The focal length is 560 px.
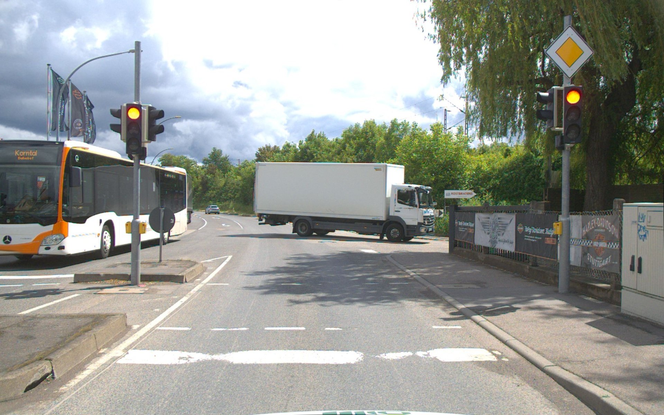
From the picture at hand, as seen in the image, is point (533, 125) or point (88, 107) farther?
point (88, 107)

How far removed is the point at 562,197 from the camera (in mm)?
21359

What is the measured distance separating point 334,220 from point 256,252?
10331mm

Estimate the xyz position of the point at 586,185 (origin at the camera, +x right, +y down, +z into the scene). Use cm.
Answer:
(939, -67, 2104)

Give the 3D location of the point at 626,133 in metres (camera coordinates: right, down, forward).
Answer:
(10.56, -2.46, 20.37)

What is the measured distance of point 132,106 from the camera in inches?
391

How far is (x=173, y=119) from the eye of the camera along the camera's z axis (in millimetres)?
57647

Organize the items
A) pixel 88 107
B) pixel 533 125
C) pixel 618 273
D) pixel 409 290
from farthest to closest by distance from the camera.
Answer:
pixel 88 107 > pixel 533 125 > pixel 409 290 > pixel 618 273

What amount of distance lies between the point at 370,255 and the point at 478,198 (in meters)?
21.2

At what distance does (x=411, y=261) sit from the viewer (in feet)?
48.1

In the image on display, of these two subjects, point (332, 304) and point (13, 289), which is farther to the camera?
point (13, 289)

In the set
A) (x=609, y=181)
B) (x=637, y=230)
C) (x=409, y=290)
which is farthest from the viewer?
(x=609, y=181)

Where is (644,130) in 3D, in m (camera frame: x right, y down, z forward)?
(11.10, -2.54, 20.18)

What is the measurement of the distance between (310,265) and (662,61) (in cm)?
1021

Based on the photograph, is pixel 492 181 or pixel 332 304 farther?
pixel 492 181

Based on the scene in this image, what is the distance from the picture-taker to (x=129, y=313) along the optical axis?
7.73 m

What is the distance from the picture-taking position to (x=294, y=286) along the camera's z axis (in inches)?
404

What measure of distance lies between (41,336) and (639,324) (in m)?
6.57

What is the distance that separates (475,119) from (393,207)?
7.32 metres

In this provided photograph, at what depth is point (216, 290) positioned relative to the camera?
971cm

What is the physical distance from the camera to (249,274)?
1226 centimetres

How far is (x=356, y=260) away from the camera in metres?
15.2

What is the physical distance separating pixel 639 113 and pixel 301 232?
51.4 ft
